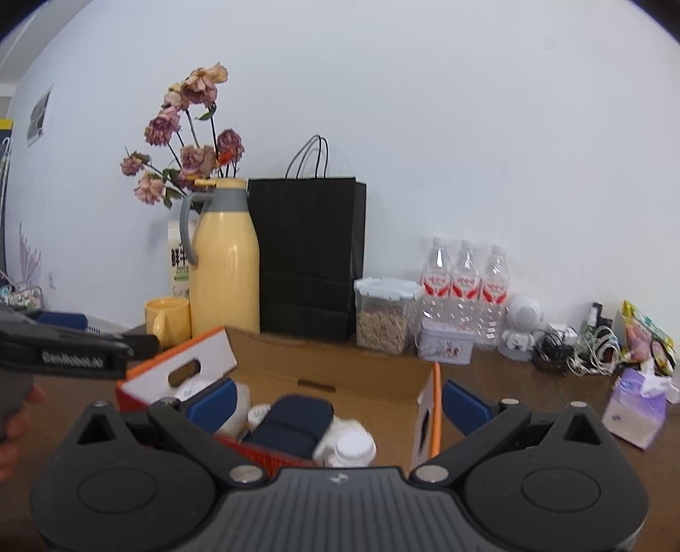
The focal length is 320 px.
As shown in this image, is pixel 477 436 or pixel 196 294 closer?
pixel 477 436

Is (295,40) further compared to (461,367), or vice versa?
(295,40)

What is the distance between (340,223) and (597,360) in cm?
62.6

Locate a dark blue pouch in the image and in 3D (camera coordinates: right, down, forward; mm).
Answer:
(293,425), at (-48, 123, 309)

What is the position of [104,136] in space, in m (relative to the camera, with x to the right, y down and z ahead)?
(-0.931, -0.672, 0.845)

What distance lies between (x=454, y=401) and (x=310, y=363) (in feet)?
1.135

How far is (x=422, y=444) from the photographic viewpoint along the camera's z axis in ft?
0.930

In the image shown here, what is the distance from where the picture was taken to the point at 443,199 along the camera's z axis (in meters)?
0.627

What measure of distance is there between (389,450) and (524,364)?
398 millimetres

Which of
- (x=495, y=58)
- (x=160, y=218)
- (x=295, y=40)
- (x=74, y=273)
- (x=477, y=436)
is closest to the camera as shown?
(x=477, y=436)

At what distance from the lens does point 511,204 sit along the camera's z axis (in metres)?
0.587

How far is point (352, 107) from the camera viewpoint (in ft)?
2.051

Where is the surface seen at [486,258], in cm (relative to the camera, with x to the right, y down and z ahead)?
(31.1, -10.2, 62.2)

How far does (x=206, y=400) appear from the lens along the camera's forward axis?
0.106m

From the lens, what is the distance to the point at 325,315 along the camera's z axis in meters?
0.635

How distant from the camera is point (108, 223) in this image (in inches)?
36.12

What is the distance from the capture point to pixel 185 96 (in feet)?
1.378
